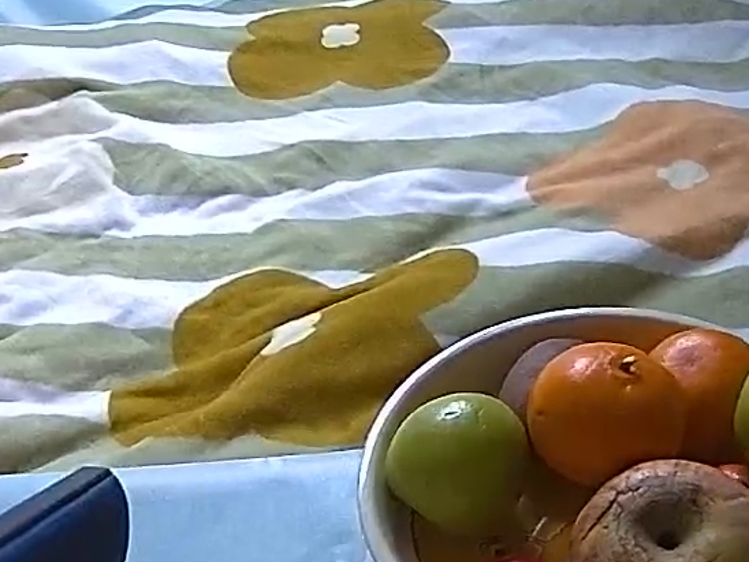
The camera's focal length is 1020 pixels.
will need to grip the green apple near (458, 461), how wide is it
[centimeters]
~5.0 centimeters.
